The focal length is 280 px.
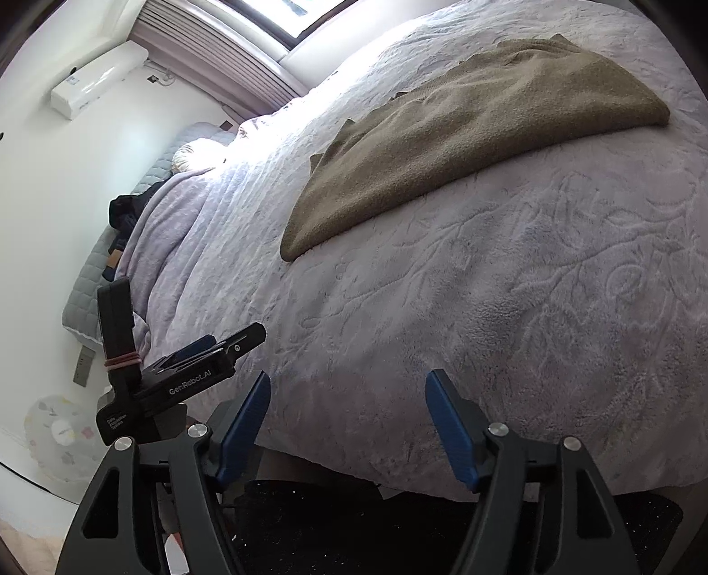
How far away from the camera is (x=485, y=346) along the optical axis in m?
0.122

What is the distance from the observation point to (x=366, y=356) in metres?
0.167

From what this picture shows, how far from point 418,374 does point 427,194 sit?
0.135m

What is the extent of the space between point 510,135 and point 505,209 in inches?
2.48

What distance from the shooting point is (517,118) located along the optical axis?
15.0 cm

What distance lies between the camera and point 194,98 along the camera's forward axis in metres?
1.678

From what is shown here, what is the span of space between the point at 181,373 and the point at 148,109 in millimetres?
2354

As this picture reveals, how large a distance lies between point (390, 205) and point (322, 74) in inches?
82.37

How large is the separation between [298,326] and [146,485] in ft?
0.610

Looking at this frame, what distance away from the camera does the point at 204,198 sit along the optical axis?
3.419 feet

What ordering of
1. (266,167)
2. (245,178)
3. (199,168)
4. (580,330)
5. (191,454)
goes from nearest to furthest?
(191,454), (580,330), (266,167), (245,178), (199,168)

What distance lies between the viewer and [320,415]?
0.176m

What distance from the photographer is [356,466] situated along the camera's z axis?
0.515 feet

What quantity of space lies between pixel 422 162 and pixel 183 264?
0.903 m

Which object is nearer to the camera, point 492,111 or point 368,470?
point 368,470

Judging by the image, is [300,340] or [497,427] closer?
[497,427]

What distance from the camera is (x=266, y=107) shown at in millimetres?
1898

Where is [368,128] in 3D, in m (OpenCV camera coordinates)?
(0.022, -0.234, 0.362)

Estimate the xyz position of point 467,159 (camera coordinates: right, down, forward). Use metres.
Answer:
(0.083, -0.095, 0.176)

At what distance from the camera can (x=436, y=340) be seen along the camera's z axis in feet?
0.467

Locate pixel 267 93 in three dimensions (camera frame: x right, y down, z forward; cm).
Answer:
(-66.4, -155.3, 173.8)

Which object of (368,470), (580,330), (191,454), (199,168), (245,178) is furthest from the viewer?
(199,168)
